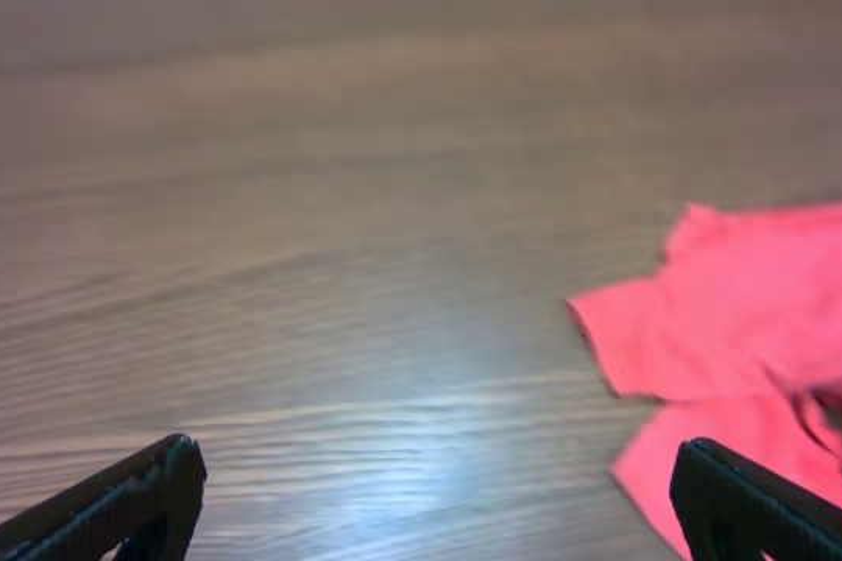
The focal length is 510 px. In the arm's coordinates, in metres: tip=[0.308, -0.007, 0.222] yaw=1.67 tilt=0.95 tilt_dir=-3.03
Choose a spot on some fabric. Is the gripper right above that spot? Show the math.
Fabric: pixel (778, 328)
Where the gripper would land: (438, 533)
Error right in the picture ≈ 0.238 m
Error up in the picture ≈ 0.132 m
Picture right, in the arm's axes = (cos(yaw), sin(yaw)) = (cos(1.67), sin(1.67)) = (-0.099, 0.995)
Picture up, in the arm's axes = (-sin(yaw), cos(yaw)) = (-0.995, -0.099)
Move = error right × picture right + error up × picture up = 0.238 × (-0.099, 0.995) + 0.132 × (-0.995, -0.099) = (-0.155, 0.224) m
New position = tip + move = (0.308, -0.007) + (-0.155, 0.224) = (0.153, 0.217) m
Length of the move = √((-0.155)² + 0.224²) = 0.272 m
Lined up (within 0.02 m)? 0.272 ≥ 0.02, so no
